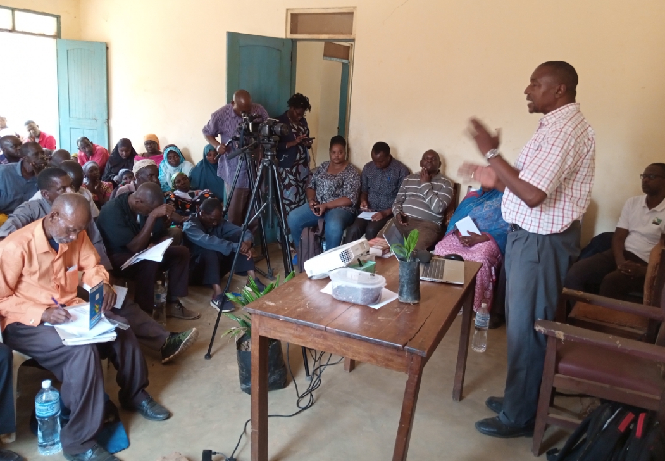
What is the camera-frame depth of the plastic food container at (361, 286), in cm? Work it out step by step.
Edges: (329, 274), (384, 286)
Physical size across the line of sight ≈ 19.5 cm
Size in pixels = √((384 - 329)² + (286 - 274)²) = 56 px
Focal length ≈ 480 px
Depth = focal length × physical size / size in pixels = 480 × 19.5 / 56 = 167.1 cm
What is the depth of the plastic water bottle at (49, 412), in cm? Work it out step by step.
Edges: (46, 379), (50, 454)
Physical size across the line of sight ≈ 29.7 cm
Size in pixels = √((50 - 46)² + (454 - 379)²) = 75 px
Depth = focal length × physical size / size in pixels = 480 × 29.7 / 75 = 190.1 cm
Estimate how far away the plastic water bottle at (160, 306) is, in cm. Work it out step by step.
Edges: (160, 280), (159, 323)
Physical size across the line of sight ≈ 27.8 cm
Size in pixels = √((160 - 159)² + (323 - 280)²) = 43 px
Depth = focal length × physical size / size in pixels = 480 × 27.8 / 43 = 310.3 cm
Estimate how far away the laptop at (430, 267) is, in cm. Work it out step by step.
Edges: (382, 235), (463, 279)
Physical size across the line of sight ≈ 39.7 cm
Size in pixels = √((463 - 382)² + (279 - 235)²) = 92 px
Depth = focal length × physical size / size in pixels = 480 × 39.7 / 92 = 207.1 cm
